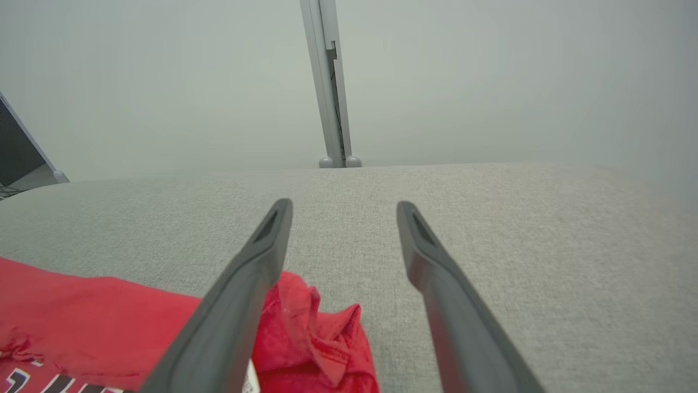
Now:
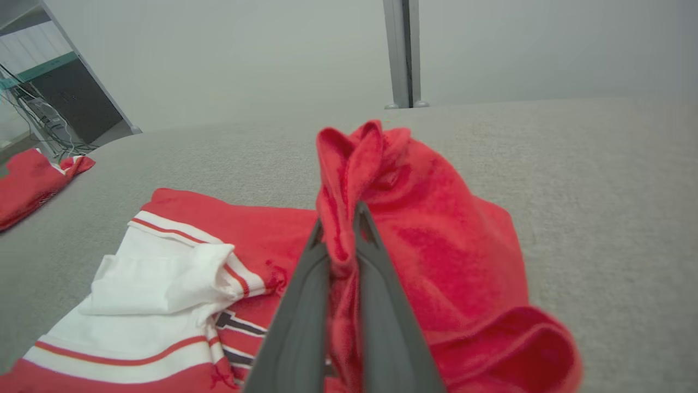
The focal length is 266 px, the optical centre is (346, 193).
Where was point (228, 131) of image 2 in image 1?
[144, 189]
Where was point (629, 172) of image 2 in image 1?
[488, 239]
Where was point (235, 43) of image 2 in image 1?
[170, 96]
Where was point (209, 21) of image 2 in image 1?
[144, 74]
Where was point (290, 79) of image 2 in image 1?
[226, 132]
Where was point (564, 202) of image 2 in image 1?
hidden
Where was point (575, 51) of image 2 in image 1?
[476, 118]
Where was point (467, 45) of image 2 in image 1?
[387, 110]
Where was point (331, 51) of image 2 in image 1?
[266, 109]
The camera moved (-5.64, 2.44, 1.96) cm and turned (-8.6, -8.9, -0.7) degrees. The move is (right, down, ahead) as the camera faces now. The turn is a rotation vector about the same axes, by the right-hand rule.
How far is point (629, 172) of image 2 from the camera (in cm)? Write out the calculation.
Match in image 1: (488, 239)
Lens distortion: too large to triangulate
Depth by eye ≈ 18.9 cm
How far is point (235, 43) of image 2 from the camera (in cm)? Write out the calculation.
Match in image 1: (170, 96)
Lens distortion: small
With the camera's turn undone = (170, 96) rotated by (8.6, 8.9, 0.7) degrees = (216, 57)
Disparity in x = 216 - 235 = -19 px
Pixels from centre = 216 - 346 = -130 px
Depth = (focal length × move right - pixels from centre × move ahead) / disparity = (266 × (-5.64) - (-130) × 1.96) / (-19) = (-1500.24 - (-254.8)) / (-19) = -1245.44 / (-19) = 65.5 cm
